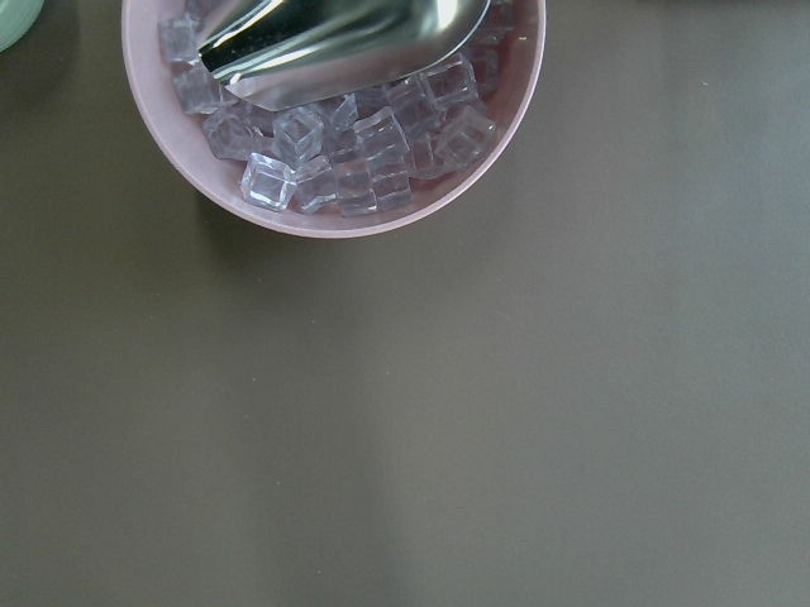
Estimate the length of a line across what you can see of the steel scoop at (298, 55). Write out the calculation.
Physical span ≈ 12.2 cm
Opposite edges: (200, 55), (449, 55)
Apparent span = 449 − 200 = 249 px
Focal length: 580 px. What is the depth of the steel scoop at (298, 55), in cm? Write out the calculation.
Depth = focal length × physical span / apparent span = 580 × 12.2 / 249 = 28.4 cm
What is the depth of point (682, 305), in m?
0.365
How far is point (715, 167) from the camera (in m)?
0.360
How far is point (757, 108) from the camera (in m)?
0.357
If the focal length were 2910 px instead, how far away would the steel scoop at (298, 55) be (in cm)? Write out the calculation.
Depth = focal length × physical span / apparent span = 2910 × 12.2 / 249 = 142.6 cm
